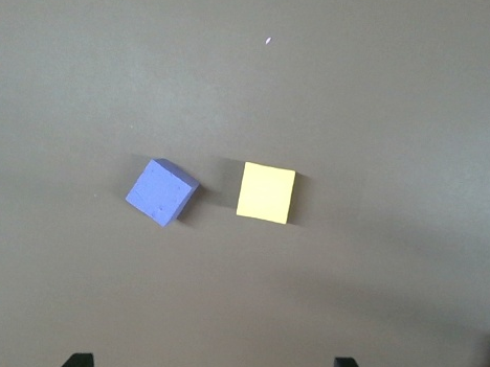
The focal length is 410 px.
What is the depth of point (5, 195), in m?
0.571
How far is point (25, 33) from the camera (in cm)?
53.2
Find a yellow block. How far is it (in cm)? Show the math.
Position in the image: (265, 195)
Opposite edges: (261, 218), (270, 167)
Size in pixels = sqrt((270 - 261)^2 + (218 - 167)^2) = 52 px
Physical size: about 6.2 cm
Distance = focal length * physical size / size in pixels = 410 * 6.2 / 52 = 48.9 cm
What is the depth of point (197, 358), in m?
0.585
